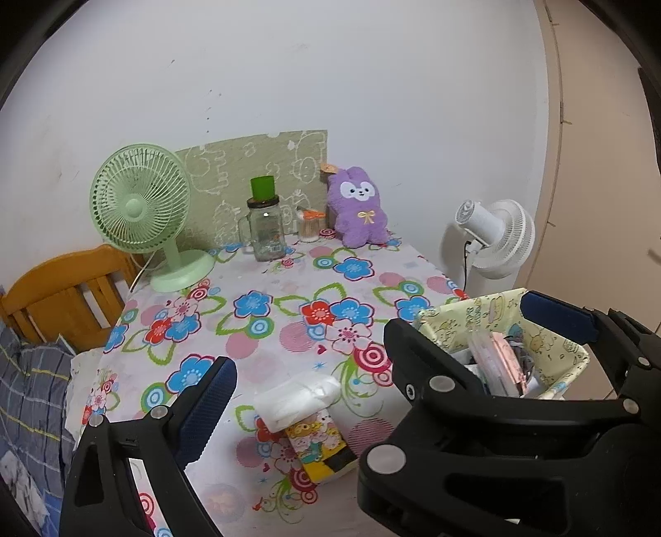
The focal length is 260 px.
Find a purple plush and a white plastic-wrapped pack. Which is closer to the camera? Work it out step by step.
Purple plush: pixel (360, 209), depth ≈ 58.7 cm
White plastic-wrapped pack: pixel (298, 399), depth ≈ 23.1 cm
Depths: 23.1 < 58.7
Closer: white plastic-wrapped pack
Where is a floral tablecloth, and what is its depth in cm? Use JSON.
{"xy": [289, 289], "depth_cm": 47.3}
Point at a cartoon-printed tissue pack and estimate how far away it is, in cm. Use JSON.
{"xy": [320, 450], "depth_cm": 21.0}
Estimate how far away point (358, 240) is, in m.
0.597
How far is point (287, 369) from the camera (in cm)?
32.4
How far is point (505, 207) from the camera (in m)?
0.688
